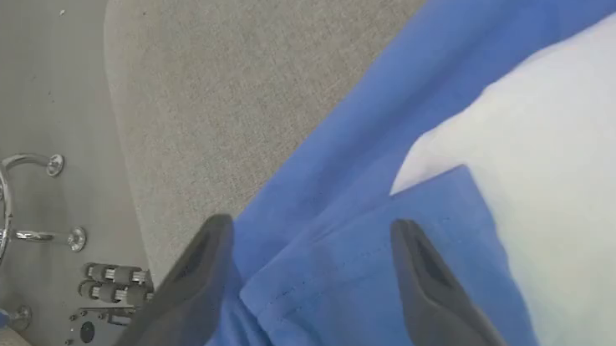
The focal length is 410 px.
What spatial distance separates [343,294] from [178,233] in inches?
3.72

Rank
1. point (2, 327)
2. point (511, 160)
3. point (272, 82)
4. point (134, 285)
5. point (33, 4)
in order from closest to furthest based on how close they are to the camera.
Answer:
point (511, 160)
point (272, 82)
point (134, 285)
point (2, 327)
point (33, 4)

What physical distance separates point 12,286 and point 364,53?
3.554ft

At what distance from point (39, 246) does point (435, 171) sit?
1.041 metres

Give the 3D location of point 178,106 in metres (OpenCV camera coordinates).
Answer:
(-0.071, -0.036, 0.224)

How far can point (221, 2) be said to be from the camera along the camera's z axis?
9.00 inches

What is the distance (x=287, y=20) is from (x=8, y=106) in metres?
1.303

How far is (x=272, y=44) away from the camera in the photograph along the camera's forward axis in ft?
0.662

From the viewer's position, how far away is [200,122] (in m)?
0.213

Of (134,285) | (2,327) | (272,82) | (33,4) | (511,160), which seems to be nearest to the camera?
(511,160)

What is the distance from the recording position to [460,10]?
0.143 m

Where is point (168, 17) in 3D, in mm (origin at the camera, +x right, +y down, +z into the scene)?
(-84, -93, 248)

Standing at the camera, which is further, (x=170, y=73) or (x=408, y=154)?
(x=170, y=73)

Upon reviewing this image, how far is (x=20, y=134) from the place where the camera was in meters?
1.102

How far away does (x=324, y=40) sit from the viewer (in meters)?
0.188

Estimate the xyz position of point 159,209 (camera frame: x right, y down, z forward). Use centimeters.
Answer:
(-7.8, 1.9, 21.2)

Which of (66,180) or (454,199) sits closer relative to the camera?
(454,199)

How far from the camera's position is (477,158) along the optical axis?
0.451 ft

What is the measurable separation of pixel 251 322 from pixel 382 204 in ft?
0.224

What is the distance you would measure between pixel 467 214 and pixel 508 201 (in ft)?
0.042

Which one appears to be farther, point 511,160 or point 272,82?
point 272,82

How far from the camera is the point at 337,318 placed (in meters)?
0.146

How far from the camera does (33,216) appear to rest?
97.4cm
